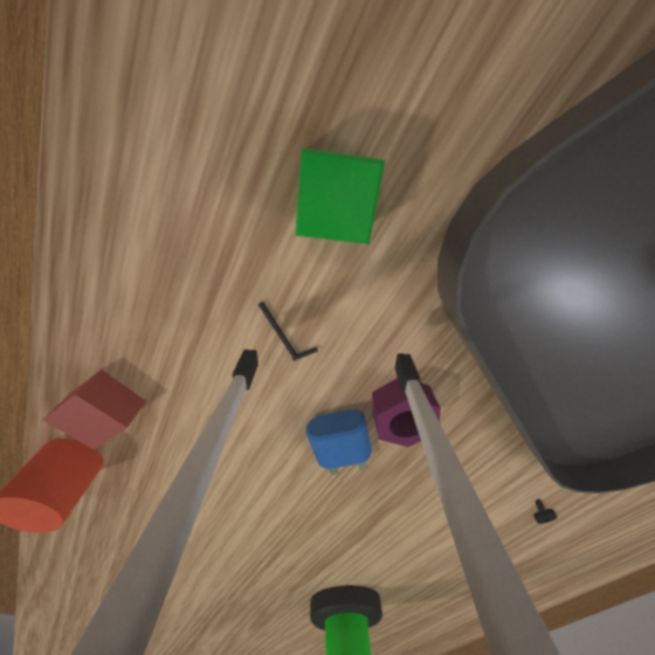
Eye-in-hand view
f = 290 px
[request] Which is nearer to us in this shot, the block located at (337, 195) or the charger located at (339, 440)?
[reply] block
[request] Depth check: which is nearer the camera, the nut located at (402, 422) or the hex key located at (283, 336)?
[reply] hex key
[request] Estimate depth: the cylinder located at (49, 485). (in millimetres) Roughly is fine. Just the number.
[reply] 184
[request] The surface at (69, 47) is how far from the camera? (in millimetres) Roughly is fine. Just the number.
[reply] 106
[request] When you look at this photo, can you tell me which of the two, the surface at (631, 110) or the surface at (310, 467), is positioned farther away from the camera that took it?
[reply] surface at (310, 467)
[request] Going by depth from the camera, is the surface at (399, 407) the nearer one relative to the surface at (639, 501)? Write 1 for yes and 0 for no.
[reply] 1
